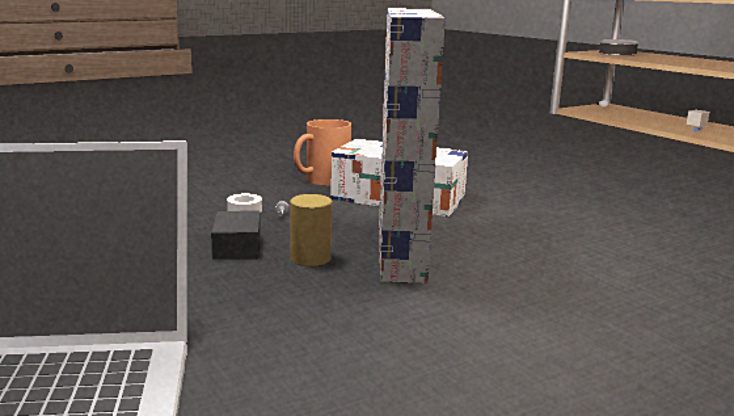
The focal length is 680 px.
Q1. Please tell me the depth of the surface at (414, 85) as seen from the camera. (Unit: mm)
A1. 726 mm

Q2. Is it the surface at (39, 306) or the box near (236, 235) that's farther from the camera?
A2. the box near (236, 235)

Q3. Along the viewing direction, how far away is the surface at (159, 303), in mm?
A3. 630 mm

